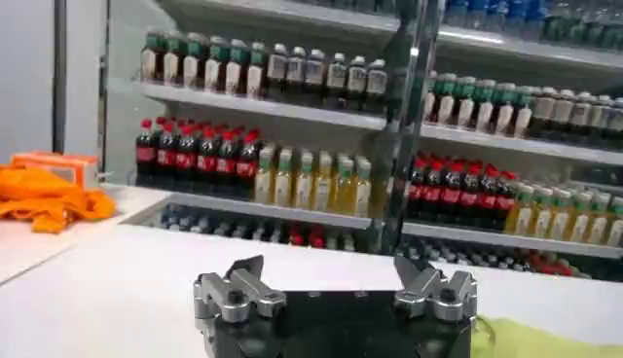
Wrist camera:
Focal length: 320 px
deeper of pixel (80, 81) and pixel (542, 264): pixel (80, 81)
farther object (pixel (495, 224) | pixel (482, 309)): pixel (495, 224)
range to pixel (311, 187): 117.5 cm
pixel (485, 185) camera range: 119.4 cm
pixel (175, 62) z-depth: 110.3 cm
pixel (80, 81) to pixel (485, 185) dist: 196.7 cm
